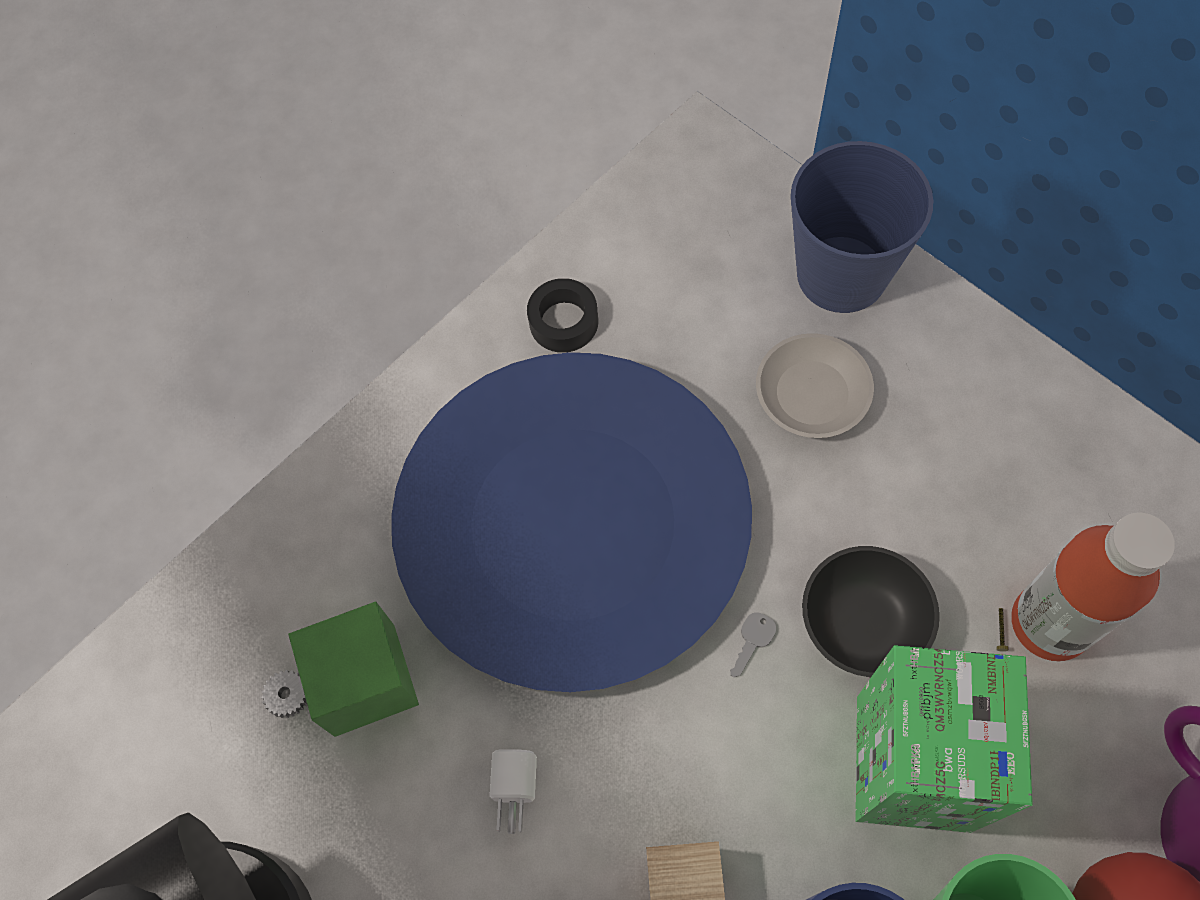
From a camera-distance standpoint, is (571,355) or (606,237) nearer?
(571,355)

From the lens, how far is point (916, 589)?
73.6 centimetres

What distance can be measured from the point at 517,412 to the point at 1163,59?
0.527m

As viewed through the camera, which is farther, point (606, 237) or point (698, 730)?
point (606, 237)

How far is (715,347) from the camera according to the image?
83.1 centimetres

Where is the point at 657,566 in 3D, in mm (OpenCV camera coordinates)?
(37, 75, 765)

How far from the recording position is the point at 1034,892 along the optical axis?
61.9 cm

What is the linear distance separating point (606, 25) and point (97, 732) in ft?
5.400

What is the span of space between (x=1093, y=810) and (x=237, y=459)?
1368mm

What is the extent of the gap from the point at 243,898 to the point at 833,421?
46.2 centimetres

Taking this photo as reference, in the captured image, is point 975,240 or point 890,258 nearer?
point 890,258

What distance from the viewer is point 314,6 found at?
2.119 meters

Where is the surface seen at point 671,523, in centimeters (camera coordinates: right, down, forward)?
(4.7, 4.8, 77.6)

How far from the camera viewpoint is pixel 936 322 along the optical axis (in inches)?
32.72

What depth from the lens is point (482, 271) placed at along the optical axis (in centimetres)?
187.9

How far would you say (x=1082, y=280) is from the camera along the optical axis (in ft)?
3.542

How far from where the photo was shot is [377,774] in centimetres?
72.4
